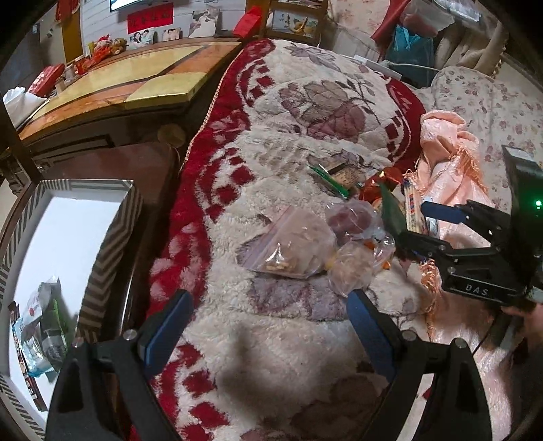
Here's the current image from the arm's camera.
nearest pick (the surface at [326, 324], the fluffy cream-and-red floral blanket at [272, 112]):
the surface at [326, 324]
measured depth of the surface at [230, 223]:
21.7 cm
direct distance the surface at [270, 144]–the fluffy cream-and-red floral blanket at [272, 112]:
10.0 cm
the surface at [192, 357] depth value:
14.8 cm
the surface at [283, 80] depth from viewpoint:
31.6 cm
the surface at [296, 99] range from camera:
32.4 cm
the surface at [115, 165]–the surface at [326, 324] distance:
33.3 cm
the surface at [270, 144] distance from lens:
28.9 cm
